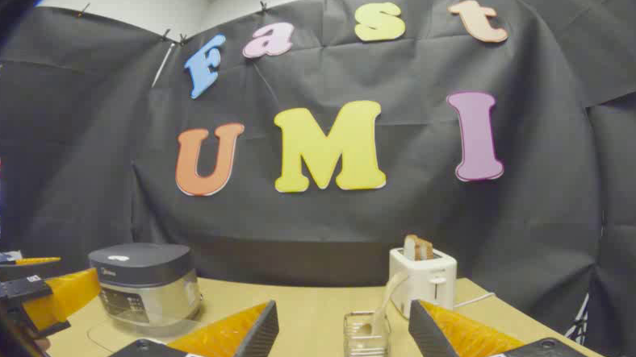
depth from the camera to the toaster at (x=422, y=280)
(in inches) I'd say 17.8 in.
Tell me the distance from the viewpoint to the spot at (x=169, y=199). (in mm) 915 mm or so.
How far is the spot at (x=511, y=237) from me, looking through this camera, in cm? The depth is 62.4 cm.
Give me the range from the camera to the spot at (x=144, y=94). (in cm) 102.7 cm from the camera.
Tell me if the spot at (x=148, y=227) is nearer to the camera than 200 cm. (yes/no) yes
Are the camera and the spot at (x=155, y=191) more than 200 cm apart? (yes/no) no
